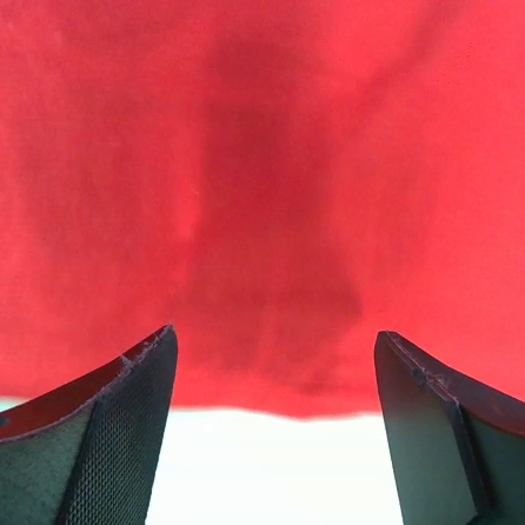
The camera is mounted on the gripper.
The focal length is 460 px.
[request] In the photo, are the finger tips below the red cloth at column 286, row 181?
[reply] yes
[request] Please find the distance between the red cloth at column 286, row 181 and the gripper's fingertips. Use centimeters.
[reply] 5.2 centimeters
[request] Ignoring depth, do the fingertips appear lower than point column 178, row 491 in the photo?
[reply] no
